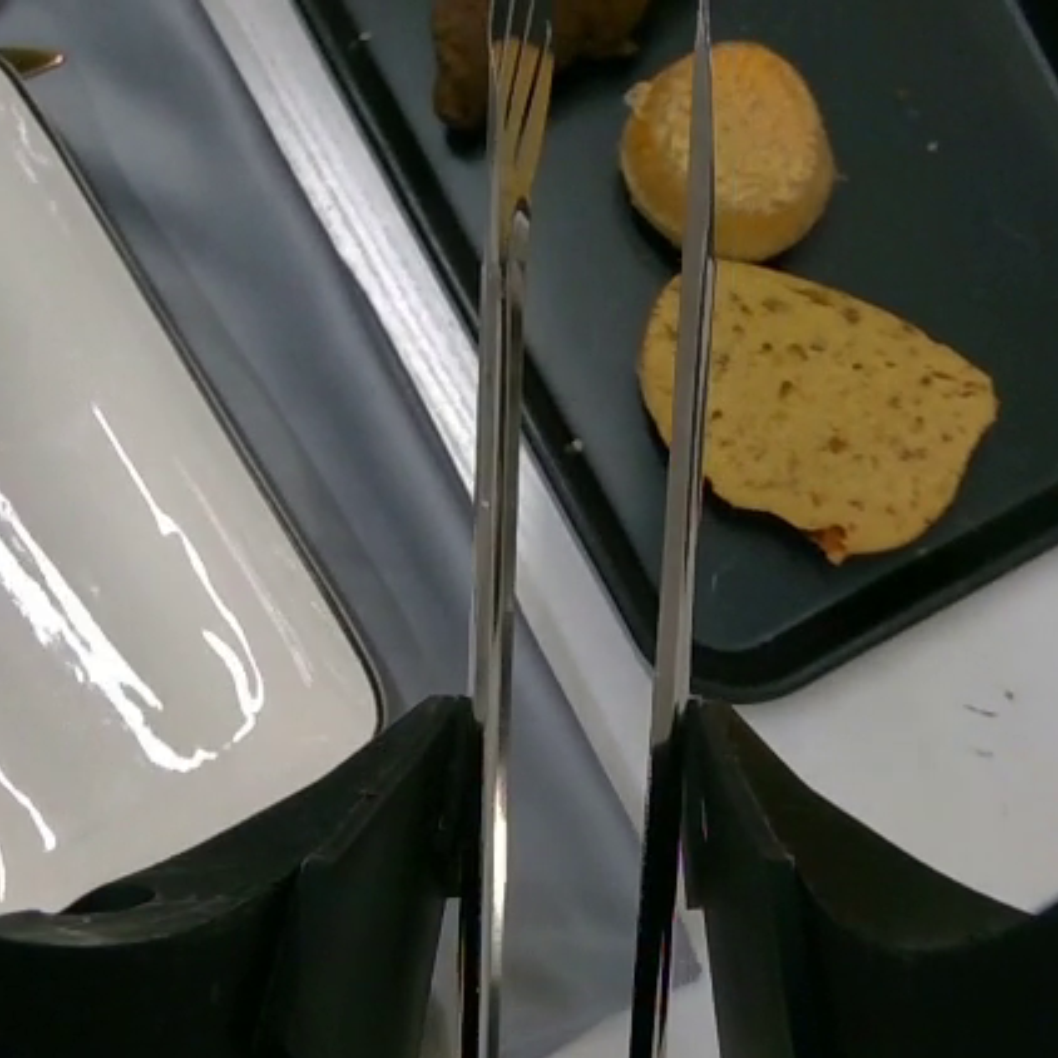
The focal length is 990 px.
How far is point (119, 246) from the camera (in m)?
0.29
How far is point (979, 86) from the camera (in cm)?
34.0
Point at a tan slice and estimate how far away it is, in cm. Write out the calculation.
Pixel: (851, 419)
Edge pixels: (713, 361), (958, 487)
Apparent size = sqrt((958 - 713)^2 + (487 - 361)^2) = 276 px
Physical size: about 8.7 cm
Distance = focal length * physical size / apparent size = 990 * 8.7 / 276 = 31.2 cm
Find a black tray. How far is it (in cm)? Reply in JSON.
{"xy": [1024, 206], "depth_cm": 34.0}
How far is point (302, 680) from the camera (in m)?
0.29
